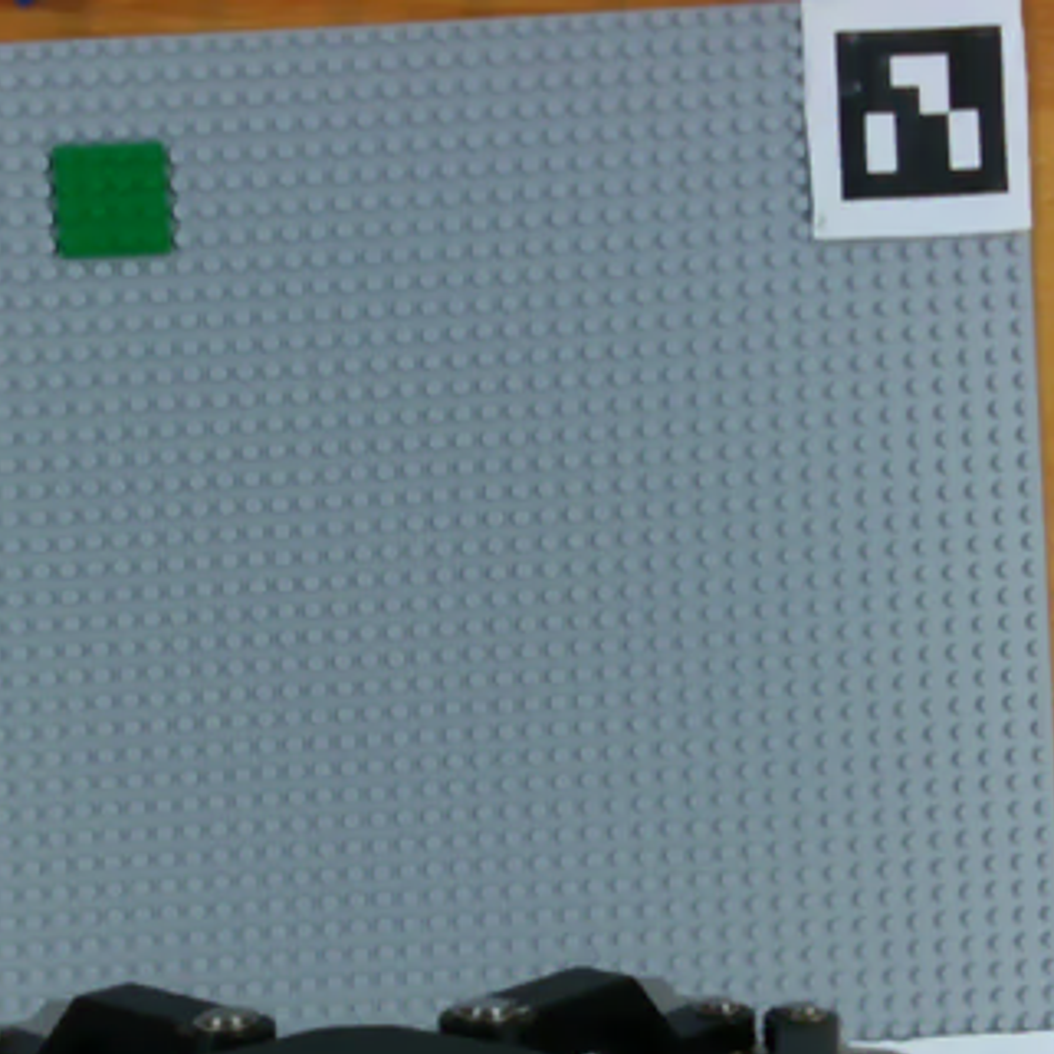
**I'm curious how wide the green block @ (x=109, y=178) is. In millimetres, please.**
34 mm wide.

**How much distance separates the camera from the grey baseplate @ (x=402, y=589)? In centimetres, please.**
Looks like 44.2 cm.

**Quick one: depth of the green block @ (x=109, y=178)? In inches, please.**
Depth: 17.2 in.

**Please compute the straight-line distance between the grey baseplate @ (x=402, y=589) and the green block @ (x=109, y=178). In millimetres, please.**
They're about 148 mm apart.

